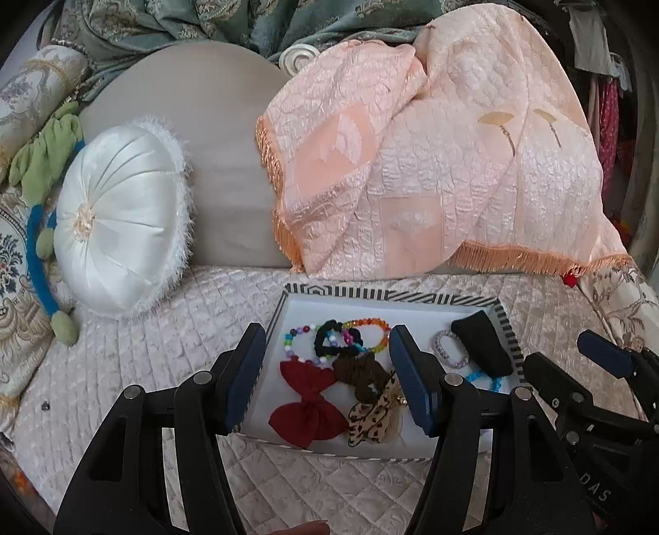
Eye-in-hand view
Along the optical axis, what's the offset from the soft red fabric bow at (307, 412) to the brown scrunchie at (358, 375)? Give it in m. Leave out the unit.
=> 0.037
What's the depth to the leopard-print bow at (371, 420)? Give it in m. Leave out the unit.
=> 0.209
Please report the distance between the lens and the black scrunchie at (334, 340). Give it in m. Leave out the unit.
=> 0.320
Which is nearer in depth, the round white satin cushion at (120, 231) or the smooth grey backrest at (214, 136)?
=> round white satin cushion
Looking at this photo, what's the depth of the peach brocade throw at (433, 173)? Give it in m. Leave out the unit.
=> 0.348
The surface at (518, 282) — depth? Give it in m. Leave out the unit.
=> 0.408
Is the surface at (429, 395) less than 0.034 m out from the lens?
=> No
